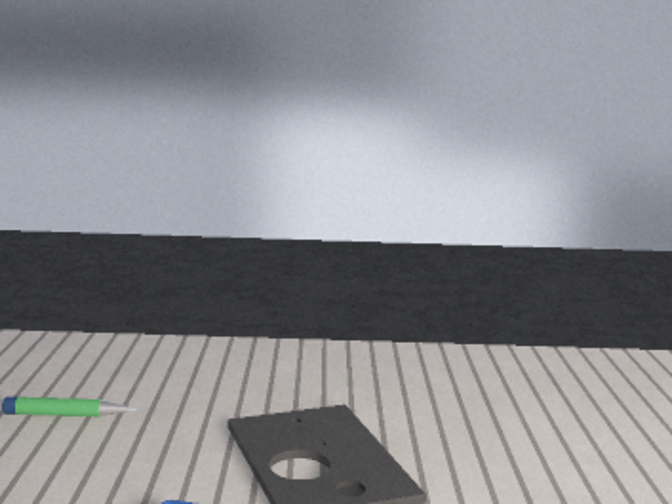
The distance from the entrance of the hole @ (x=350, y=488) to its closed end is 5 mm.
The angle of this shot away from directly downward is 76 deg.
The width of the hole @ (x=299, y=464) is 51 mm.
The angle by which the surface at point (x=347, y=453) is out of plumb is 90 deg.
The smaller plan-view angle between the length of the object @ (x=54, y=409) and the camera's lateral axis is 0 deg.
